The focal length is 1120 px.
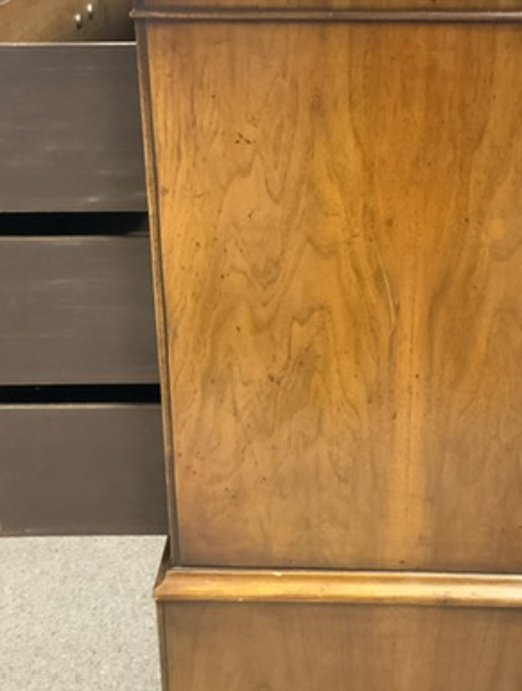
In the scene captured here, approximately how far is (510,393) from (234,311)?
23cm

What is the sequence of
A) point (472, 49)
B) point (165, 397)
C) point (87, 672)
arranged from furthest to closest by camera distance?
1. point (87, 672)
2. point (165, 397)
3. point (472, 49)

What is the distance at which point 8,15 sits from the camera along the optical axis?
1163mm

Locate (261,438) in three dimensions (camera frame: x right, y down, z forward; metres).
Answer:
(0.00, 0.08, 0.93)

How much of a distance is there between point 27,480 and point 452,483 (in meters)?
0.39

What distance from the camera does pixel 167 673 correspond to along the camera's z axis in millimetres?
1026

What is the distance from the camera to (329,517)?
0.96 meters

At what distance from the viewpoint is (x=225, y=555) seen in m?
0.98

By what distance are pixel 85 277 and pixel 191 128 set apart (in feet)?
0.65

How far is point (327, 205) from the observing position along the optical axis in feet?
2.78

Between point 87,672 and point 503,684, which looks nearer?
point 503,684

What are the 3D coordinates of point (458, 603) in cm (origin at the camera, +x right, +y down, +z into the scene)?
(17, 22, 97)

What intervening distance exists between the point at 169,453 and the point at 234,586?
135mm

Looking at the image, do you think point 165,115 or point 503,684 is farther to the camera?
point 503,684

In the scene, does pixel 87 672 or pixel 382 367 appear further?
pixel 87 672

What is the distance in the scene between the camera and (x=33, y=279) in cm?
97

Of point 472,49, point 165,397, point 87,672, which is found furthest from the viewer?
point 87,672

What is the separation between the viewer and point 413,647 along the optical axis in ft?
3.28

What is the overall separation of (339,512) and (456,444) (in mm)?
117

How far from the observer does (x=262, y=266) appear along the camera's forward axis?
2.86 feet

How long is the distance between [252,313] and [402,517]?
22 cm

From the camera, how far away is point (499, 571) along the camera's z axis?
0.97 meters

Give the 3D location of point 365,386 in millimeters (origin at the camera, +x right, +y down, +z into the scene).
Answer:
(84, 33, 906)
